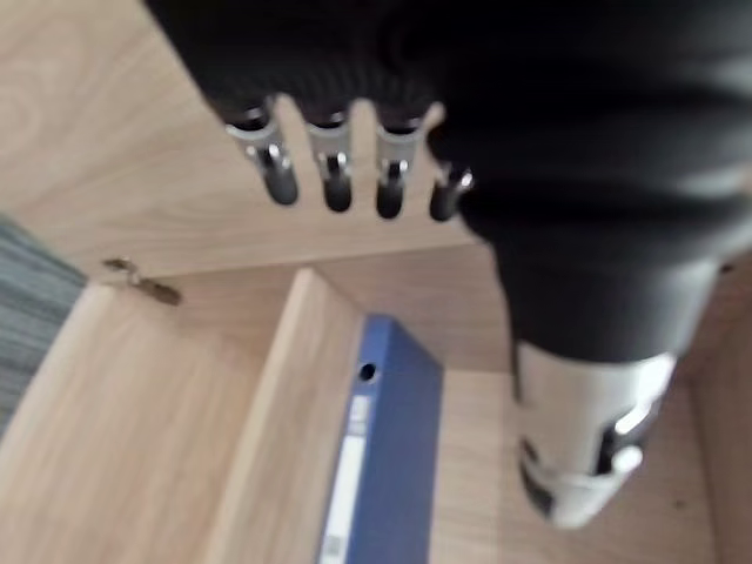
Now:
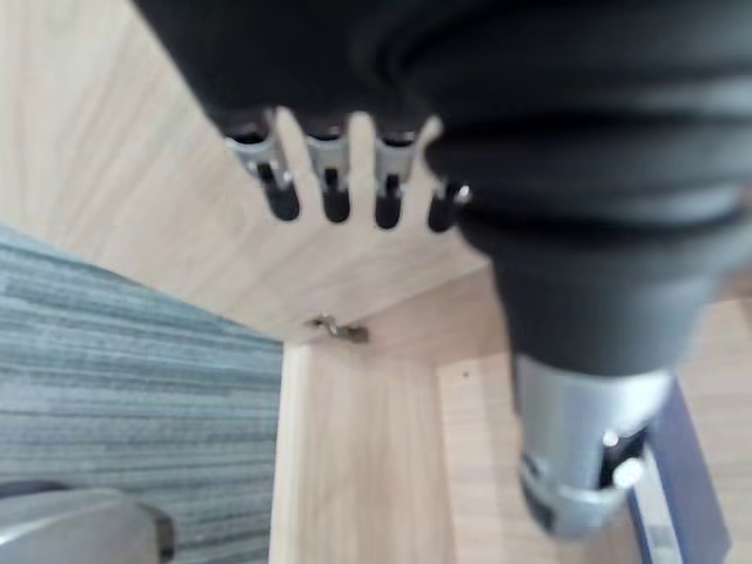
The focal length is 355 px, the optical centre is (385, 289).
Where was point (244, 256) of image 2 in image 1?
[26, 155]
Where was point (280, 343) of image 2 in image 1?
[82, 276]
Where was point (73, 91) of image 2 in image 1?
out of view
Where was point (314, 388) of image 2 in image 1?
[100, 334]
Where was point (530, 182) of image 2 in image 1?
on the gripper
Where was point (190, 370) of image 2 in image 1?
out of view
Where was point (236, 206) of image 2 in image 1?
[11, 93]
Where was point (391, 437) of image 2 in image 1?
[179, 412]
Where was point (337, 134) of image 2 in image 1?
moved
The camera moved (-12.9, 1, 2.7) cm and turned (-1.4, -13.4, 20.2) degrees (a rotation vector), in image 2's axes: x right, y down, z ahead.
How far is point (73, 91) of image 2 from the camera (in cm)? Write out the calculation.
Match in image 1: out of view, so can't triangulate
Depth ≈ 22.4 cm
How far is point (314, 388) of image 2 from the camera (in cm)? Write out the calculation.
Match in image 1: (100, 334)
Lens distortion: small
With the camera's turn undone = (100, 334) rotated by (1.4, 13.4, -20.2) degrees = (242, 389)
Shift in x = 242 - 314 = -72 px
Pixels from centre = 242 - 385 = -143 px
Depth = (focal length · move right - pixels from centre · move ahead) / shift = (355 · (-12.9) - (-143) · 2.7) / (-72) = (-4579.5 - (-386.1)) / (-72) = -4193.4 / (-72) = 58.2 cm
